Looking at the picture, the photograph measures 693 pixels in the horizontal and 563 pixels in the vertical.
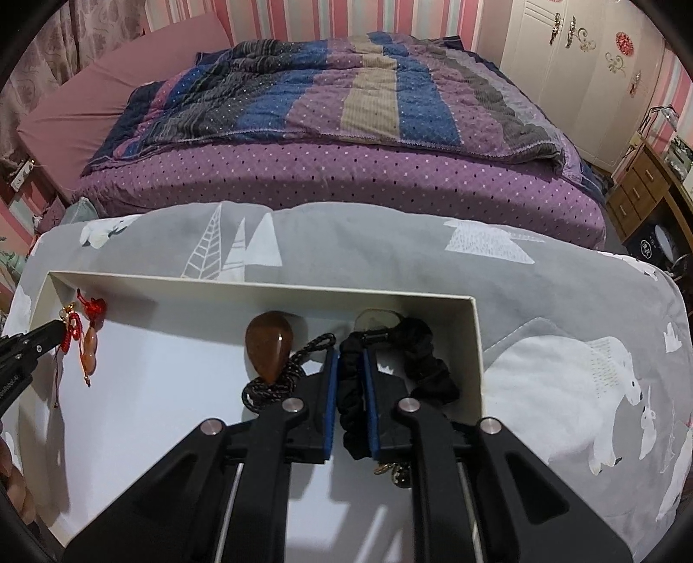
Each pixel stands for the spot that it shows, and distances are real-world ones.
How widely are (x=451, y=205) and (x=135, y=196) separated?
1.03 metres

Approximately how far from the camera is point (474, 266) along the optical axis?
0.512 ft

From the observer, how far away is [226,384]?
12.4 cm

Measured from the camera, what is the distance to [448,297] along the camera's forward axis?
11.2 cm

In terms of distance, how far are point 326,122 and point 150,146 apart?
684mm

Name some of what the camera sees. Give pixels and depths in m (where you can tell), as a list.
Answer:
- striped quilt (346, 73): 0.834 m
- brown teardrop pendant (269, 346): 0.123 m
- black fabric bracelet (428, 364)

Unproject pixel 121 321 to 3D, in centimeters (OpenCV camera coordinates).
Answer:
(-15.9, 2.6, 13.8)

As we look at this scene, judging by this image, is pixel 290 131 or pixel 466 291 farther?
pixel 290 131

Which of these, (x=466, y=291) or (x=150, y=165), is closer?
(x=466, y=291)

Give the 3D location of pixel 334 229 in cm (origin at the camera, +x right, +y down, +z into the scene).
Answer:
(-0.8, -3.5, 16.8)

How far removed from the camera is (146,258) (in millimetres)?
162

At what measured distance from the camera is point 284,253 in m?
0.16

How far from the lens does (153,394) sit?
0.12 metres

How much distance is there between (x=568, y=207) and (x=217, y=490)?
0.91 meters

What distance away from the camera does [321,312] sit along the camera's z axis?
130 mm

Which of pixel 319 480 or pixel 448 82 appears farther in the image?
pixel 448 82

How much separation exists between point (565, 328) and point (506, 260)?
0.07 metres

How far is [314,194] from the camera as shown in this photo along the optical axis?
0.67 metres
